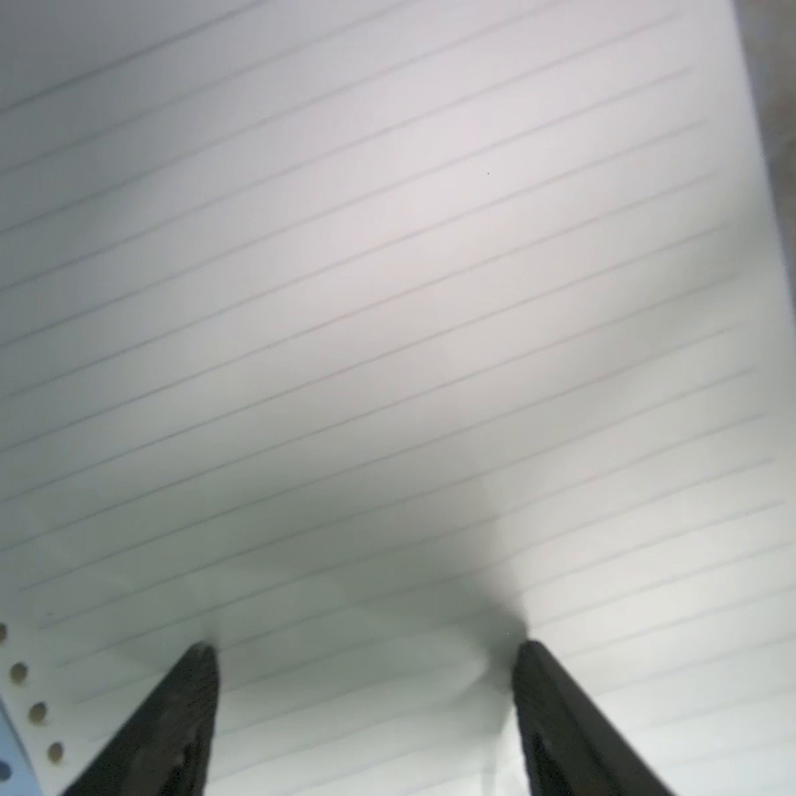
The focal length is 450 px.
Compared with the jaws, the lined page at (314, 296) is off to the left.
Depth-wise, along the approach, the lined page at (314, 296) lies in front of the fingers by 23 millimetres.
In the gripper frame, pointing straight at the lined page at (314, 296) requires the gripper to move up.
